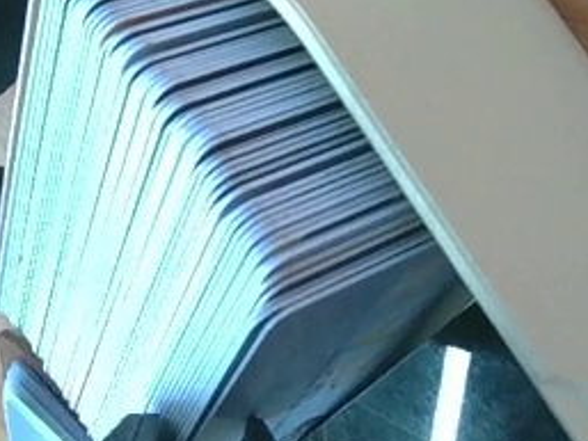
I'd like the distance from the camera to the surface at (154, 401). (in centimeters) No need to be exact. roughly 14 centimeters
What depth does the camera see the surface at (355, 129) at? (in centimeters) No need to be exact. roughly 12 centimeters
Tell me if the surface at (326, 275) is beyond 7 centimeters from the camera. yep
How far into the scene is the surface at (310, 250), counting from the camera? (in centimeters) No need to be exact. roughly 11 centimeters
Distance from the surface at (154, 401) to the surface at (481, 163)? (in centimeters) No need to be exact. roughly 6 centimeters
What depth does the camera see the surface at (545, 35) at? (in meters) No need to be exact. roughly 0.13 meters
